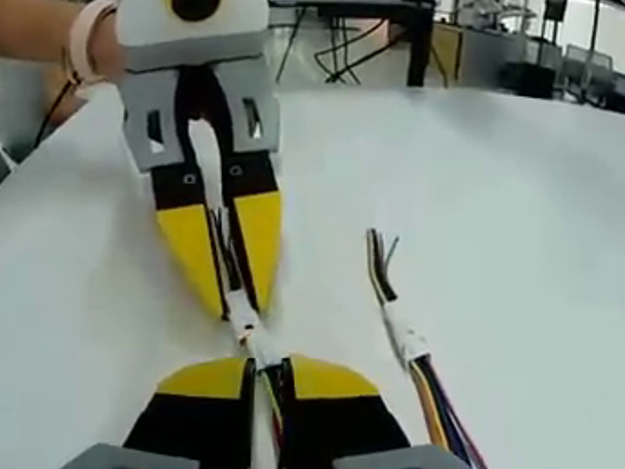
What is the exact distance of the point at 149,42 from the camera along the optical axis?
153mm

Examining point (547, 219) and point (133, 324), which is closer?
point (133, 324)

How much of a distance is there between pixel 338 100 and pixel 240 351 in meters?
0.408

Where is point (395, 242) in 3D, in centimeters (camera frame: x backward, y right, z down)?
(-22.7, 5.0, 0.5)

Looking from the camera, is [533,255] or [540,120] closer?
[533,255]

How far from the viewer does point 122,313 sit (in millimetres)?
161

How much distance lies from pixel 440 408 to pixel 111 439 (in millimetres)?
120

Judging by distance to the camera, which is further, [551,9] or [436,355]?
[551,9]

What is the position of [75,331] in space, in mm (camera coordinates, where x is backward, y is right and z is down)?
(-147, -105, 48)

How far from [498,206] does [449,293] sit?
120mm

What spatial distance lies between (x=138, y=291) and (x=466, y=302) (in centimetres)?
16.5

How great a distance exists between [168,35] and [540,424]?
23.9cm

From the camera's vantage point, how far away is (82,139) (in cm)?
33.5

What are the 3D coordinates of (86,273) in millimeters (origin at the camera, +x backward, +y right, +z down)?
(-179, -119, 24)

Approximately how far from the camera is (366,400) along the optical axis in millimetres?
87

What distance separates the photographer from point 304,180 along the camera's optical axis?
0.935ft

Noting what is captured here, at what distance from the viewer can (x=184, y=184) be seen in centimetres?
15.8

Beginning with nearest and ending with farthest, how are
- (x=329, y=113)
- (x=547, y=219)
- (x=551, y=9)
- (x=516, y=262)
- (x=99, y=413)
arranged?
(x=99, y=413) → (x=516, y=262) → (x=547, y=219) → (x=329, y=113) → (x=551, y=9)

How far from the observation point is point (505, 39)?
13.886 ft

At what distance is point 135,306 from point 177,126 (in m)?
0.090

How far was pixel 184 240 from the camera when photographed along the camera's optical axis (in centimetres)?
15.0

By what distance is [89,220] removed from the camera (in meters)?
0.218

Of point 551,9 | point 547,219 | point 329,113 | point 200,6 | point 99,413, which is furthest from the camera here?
point 551,9
